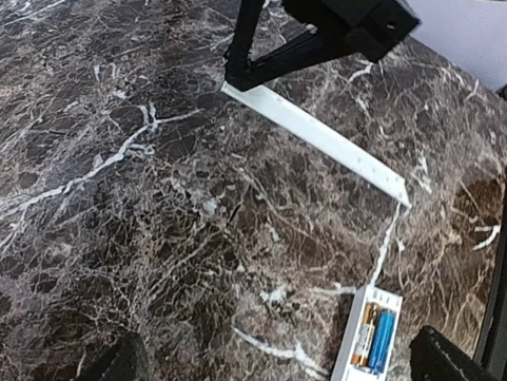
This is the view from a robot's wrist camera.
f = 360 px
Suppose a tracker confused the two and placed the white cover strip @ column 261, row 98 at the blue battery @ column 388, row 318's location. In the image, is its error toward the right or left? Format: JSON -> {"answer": "right"}
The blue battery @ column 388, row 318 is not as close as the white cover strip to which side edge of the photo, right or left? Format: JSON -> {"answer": "left"}
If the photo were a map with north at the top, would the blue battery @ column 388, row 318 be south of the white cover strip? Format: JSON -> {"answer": "yes"}
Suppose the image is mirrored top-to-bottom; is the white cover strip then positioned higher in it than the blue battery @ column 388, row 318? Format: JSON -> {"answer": "no"}
